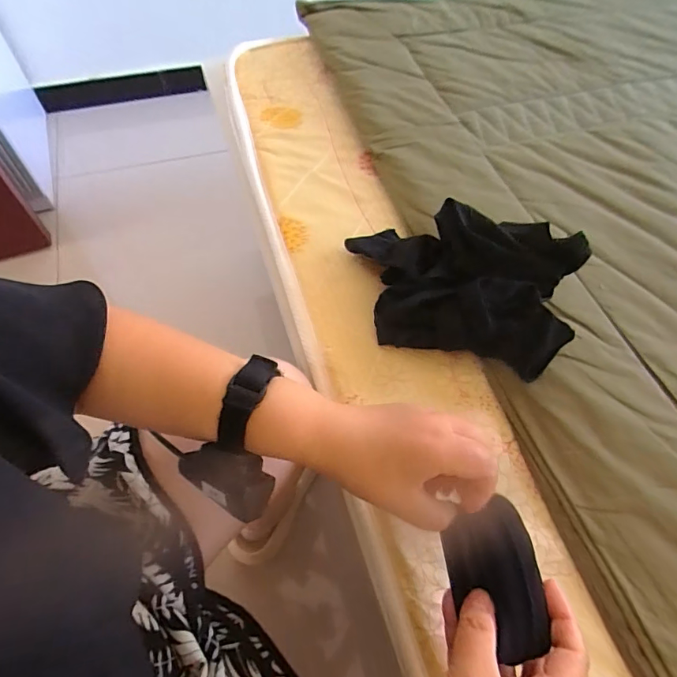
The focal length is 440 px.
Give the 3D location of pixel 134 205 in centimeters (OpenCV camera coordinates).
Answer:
(-56.5, -36.8, 122.5)

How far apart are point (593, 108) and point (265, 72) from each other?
0.56 meters

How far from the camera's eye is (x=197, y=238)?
4.087ft

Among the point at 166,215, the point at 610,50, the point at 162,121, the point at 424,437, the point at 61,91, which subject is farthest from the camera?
the point at 162,121

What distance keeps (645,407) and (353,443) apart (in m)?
0.32

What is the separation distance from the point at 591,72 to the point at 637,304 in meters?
0.51

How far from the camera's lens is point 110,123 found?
158.9cm

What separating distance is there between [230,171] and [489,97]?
29.61 inches

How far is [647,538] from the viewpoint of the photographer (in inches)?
14.92

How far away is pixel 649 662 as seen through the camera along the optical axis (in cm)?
34.9

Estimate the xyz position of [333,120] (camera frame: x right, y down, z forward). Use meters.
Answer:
(-0.008, -0.351, 0.712)

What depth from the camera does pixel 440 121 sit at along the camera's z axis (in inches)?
26.72

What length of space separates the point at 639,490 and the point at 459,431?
8.78 inches

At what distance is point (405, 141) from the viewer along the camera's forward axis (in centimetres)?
65.1

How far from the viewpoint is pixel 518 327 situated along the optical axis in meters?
0.44

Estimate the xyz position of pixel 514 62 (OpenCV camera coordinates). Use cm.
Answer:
(30.4, -47.7, 76.5)

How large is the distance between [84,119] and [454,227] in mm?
1634

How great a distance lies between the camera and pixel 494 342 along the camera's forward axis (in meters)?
0.45

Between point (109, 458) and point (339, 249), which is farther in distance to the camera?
point (339, 249)

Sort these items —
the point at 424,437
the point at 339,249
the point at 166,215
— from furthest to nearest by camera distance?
1. the point at 166,215
2. the point at 339,249
3. the point at 424,437

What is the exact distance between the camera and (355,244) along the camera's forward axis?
0.55 m

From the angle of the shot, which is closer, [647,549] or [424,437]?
[424,437]

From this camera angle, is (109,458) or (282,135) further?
(282,135)
